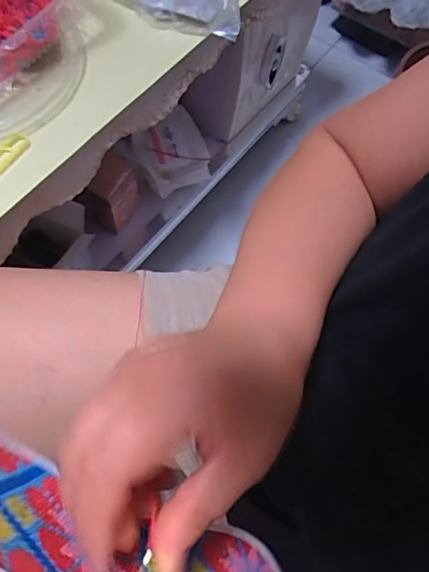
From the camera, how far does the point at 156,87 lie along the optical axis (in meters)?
0.524

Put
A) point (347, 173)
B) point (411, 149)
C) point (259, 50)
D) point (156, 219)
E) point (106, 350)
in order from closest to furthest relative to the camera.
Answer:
point (411, 149) < point (347, 173) < point (106, 350) < point (259, 50) < point (156, 219)

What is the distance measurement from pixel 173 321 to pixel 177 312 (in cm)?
1.2

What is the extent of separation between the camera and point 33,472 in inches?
8.46

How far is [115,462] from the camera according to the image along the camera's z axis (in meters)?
0.167

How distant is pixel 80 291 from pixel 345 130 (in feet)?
0.784

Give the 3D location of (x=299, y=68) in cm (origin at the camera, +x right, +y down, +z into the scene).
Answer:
(17.6, -45.1, 99.4)

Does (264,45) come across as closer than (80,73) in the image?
No

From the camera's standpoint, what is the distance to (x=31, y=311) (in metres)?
0.369

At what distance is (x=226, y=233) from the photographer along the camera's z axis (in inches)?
42.04

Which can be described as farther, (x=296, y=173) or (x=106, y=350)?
(x=106, y=350)

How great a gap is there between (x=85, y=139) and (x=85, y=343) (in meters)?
0.217

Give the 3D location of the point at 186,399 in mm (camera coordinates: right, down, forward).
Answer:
(-10, 41, 175)

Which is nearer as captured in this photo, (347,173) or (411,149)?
(411,149)

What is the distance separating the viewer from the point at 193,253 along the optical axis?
0.996 meters

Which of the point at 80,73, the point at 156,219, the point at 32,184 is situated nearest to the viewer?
the point at 32,184

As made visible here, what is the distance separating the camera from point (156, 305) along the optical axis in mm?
409

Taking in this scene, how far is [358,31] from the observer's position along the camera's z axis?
137.3 centimetres

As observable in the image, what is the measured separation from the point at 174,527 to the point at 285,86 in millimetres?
977

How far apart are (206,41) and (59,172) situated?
236mm

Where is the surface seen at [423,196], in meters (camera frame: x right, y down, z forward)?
(0.120, -0.052, 0.284)

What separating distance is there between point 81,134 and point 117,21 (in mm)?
173

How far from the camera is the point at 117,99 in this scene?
1.626 feet
